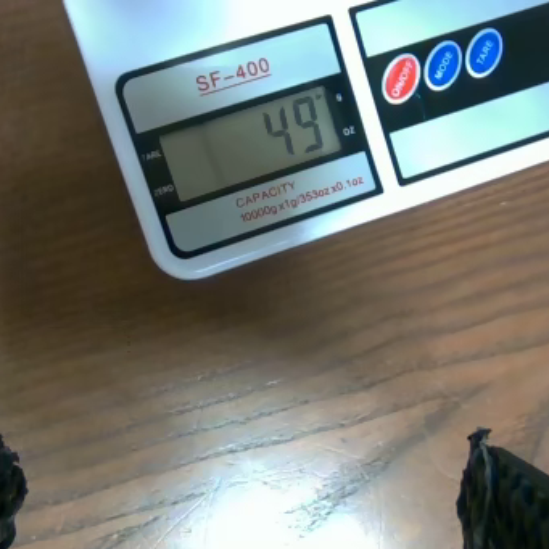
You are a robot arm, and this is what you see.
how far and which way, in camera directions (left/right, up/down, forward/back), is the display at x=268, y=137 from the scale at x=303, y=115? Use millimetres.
Left by 11 mm / down by 7 mm / back by 1 mm

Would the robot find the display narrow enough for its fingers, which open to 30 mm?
Yes

